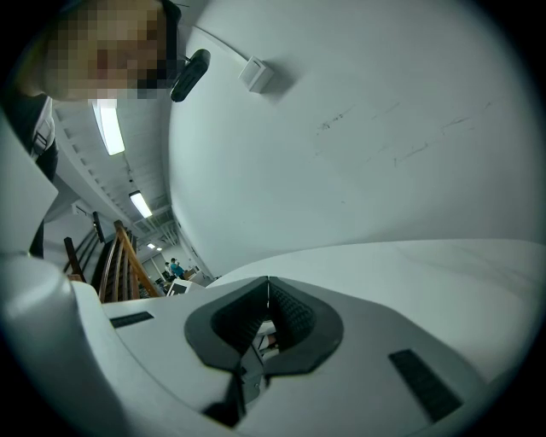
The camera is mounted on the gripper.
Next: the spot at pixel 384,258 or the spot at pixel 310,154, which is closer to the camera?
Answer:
Of the spot at pixel 384,258 and the spot at pixel 310,154, the shallower in depth is the spot at pixel 384,258.
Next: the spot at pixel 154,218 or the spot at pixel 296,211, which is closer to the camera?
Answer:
Of the spot at pixel 154,218 and the spot at pixel 296,211, the shallower in depth is the spot at pixel 296,211.
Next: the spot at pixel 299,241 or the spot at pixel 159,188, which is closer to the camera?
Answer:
Of the spot at pixel 299,241 and the spot at pixel 159,188, the shallower in depth is the spot at pixel 299,241.
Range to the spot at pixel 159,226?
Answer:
The camera sees the spot at pixel 159,226 at a depth of 129.3 inches.
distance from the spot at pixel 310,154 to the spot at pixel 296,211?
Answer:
The distance from the spot at pixel 310,154 to the spot at pixel 296,211 is 7.5 inches.
